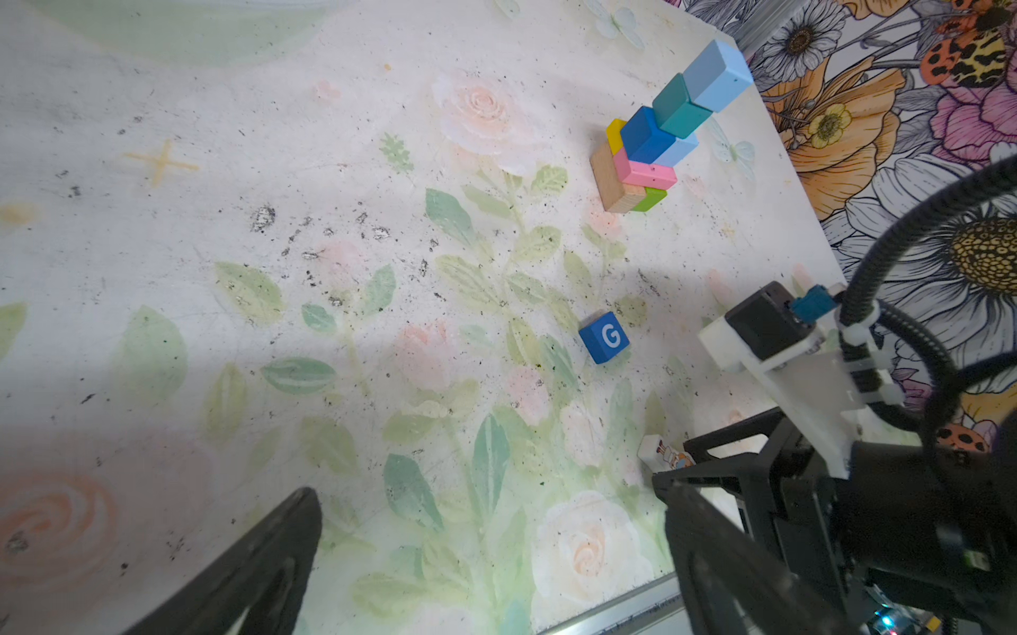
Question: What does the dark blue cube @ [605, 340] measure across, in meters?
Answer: That'd be about 0.03 meters.

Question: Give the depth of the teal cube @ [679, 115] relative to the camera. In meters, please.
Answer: Estimated at 0.29 meters.

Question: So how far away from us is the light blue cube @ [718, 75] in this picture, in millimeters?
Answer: Its depth is about 261 millimeters.

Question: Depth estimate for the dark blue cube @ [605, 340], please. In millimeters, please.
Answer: Roughly 282 millimeters.

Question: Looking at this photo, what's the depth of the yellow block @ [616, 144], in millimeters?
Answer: Somewhere near 338 millimeters.

